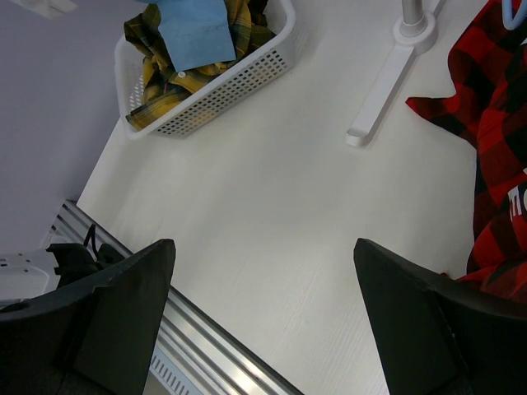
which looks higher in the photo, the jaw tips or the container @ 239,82 The container @ 239,82.
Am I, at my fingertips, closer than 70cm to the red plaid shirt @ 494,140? Yes.
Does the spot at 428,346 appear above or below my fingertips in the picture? Below.
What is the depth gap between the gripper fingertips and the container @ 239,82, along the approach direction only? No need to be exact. 42cm.
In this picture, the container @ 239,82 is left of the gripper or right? Left.
